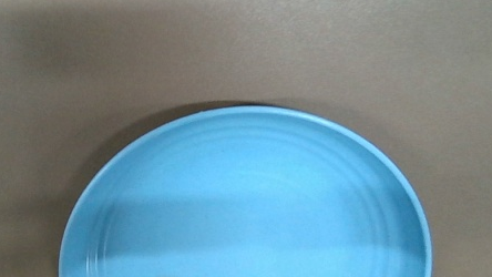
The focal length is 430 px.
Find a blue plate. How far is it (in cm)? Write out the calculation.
Pixel: (283, 225)
Edges: (73, 209), (430, 271)
Size in the image = √((430 - 73)² + (271 - 209)²) = 362 px
Physical size ≈ 18.5 cm
Depth = focal length · physical size / size in the image = 430 · 18.5 / 362 = 22.0 cm
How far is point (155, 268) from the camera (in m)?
0.246
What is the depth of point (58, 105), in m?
0.219
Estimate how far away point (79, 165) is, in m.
0.230
